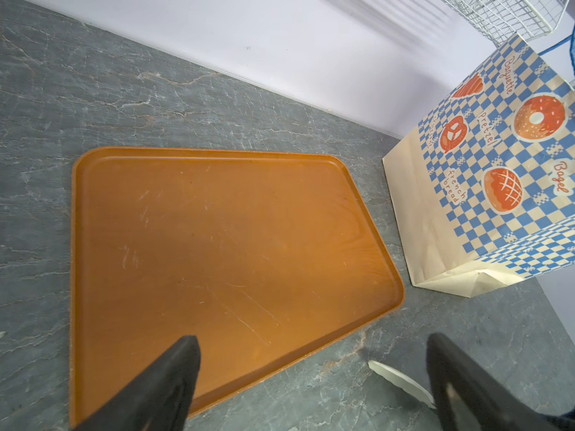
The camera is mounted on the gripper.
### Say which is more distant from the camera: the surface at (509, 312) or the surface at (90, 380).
the surface at (509, 312)

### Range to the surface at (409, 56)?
about 494 mm

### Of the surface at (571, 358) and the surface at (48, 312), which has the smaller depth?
the surface at (48, 312)

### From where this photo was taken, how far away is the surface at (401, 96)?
about 569 mm

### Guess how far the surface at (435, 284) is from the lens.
about 383 mm

